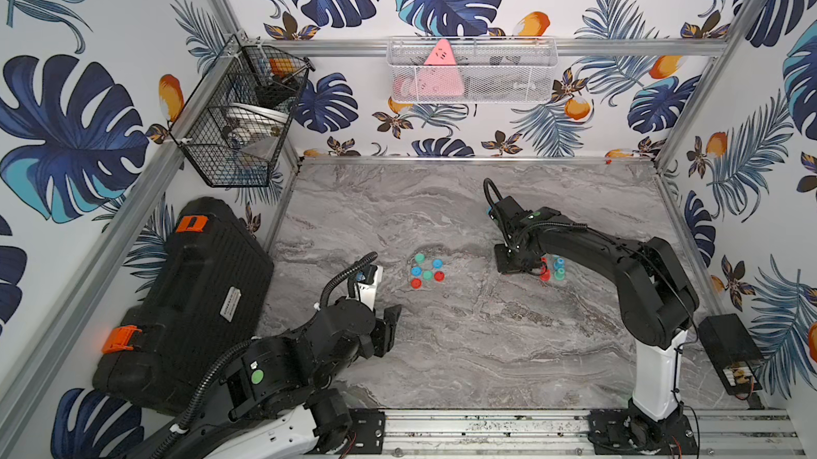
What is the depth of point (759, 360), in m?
0.784
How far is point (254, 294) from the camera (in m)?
0.881
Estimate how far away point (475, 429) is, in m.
0.768
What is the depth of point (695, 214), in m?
1.104
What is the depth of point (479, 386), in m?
0.822
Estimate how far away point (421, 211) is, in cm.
111.4
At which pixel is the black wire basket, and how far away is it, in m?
(234, 132), 0.845 m
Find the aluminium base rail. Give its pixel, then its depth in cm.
(412, 433), 77.3 cm
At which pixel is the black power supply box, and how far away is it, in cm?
(736, 377), 81.3 cm
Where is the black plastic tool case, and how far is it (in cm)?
(208, 298), 72.9 cm
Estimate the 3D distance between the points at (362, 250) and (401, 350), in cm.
29.4
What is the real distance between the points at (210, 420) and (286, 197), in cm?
84.9
